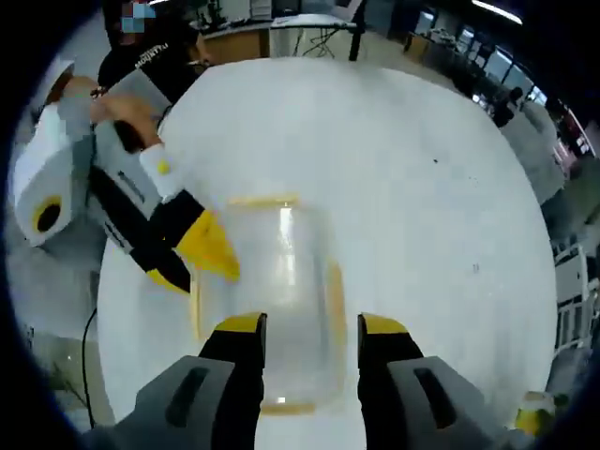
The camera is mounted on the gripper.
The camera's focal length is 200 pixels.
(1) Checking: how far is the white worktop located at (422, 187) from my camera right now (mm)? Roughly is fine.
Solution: 281 mm
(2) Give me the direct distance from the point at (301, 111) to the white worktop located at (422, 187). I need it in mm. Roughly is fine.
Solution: 260 mm
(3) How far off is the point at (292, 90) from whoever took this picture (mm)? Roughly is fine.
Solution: 371 mm
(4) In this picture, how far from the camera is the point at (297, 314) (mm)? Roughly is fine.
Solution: 198 mm
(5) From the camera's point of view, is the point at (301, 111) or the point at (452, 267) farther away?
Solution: the point at (301, 111)
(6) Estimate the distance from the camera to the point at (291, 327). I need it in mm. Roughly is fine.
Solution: 192 mm
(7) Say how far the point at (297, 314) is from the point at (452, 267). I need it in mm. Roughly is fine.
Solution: 227 mm
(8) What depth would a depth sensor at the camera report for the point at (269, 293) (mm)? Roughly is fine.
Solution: 204 mm
